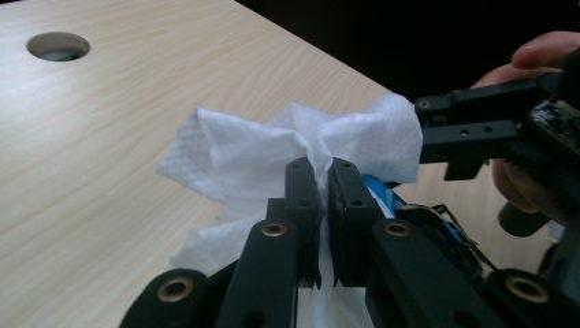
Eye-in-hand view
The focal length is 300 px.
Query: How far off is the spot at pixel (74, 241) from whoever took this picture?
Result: It's roughly 18.6 cm from the lens.
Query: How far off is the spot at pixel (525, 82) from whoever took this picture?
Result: It's roughly 14.0 cm from the lens.
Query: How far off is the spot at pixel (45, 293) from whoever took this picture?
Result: It's roughly 16.6 cm from the lens.
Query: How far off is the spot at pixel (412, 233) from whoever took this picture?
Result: It's roughly 6.1 cm from the lens.
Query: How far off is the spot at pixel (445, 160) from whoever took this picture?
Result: It's roughly 14.7 cm from the lens.
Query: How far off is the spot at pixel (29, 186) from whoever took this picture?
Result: It's roughly 19.9 cm from the lens.
